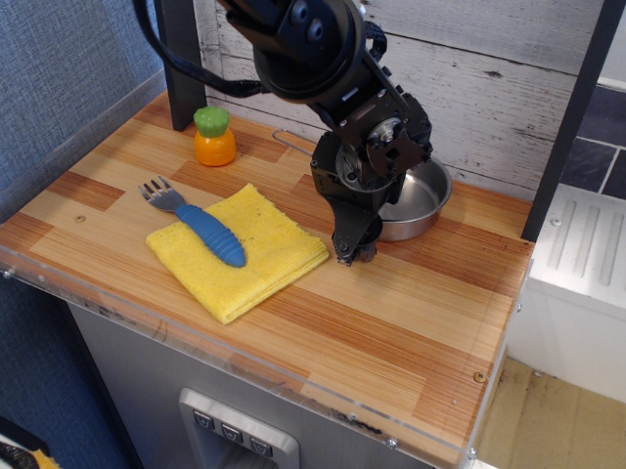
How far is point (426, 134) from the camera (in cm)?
35.1
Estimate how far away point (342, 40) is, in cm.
23.2
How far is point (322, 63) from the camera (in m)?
0.23
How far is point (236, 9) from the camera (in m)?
0.21
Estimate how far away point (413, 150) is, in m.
0.34
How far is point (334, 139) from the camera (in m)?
0.39
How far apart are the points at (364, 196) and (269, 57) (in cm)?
17.0
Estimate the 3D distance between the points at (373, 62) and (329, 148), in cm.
12.9
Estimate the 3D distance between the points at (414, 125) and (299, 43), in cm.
14.5
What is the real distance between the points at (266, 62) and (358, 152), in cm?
8.4
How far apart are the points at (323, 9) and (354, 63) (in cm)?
2.6
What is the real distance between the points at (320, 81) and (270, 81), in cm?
2.5
